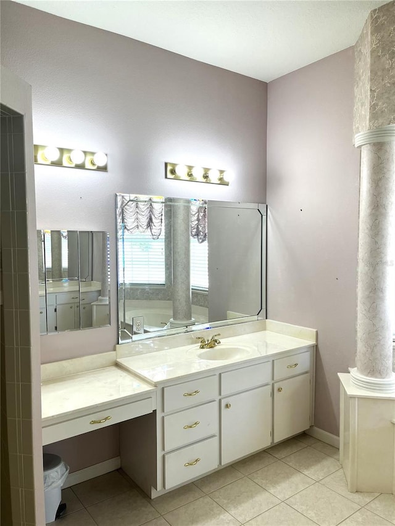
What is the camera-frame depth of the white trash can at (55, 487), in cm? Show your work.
Opposite edges: (52, 453), (53, 521)
Actual size parallel to the image plane ≈ 36.3 cm
Size in pixels = sqrt((53 - 52)^2 + (521 - 453)^2) = 68 px
Focal length ≈ 400 px
Depth = focal length * actual size / size in pixels = 400 * 36.3 / 68 = 213.5 cm
